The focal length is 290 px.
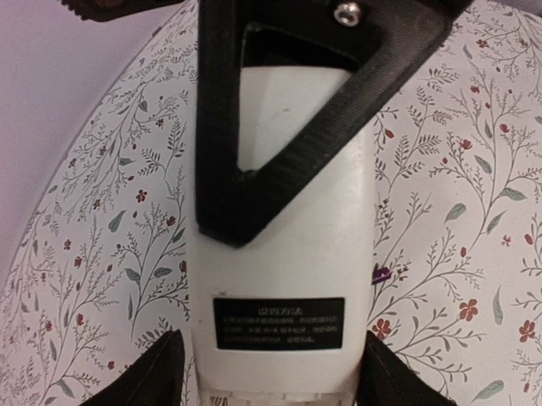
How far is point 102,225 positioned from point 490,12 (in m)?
0.63

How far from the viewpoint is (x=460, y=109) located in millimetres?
252

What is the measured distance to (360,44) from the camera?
0.06 metres

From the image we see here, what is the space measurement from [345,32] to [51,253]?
448 millimetres

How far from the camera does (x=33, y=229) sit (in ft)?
1.22

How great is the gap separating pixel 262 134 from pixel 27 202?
0.54m

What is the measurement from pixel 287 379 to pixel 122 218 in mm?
302

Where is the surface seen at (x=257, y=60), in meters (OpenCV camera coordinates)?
(-0.004, -0.042, 0.079)

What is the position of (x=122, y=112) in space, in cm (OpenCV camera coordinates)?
(-23.3, -14.1, 40.4)

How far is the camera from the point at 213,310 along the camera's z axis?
0.257ft

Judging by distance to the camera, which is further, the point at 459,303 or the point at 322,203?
the point at 459,303

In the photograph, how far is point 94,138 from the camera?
1.318ft

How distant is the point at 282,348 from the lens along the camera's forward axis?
7.8 centimetres

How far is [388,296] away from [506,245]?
11.7 centimetres

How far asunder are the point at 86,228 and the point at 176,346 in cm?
32.2

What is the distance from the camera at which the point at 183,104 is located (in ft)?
1.19

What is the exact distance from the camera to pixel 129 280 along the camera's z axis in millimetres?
282

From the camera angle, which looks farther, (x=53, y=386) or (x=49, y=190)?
(x=49, y=190)

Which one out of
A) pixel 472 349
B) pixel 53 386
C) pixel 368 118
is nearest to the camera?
pixel 368 118

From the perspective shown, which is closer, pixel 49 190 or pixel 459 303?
pixel 459 303

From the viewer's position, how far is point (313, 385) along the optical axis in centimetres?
7.8

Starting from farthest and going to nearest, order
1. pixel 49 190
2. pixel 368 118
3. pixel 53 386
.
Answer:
pixel 49 190 > pixel 53 386 > pixel 368 118

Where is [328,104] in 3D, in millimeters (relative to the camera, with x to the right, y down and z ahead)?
(14, -23, 65)
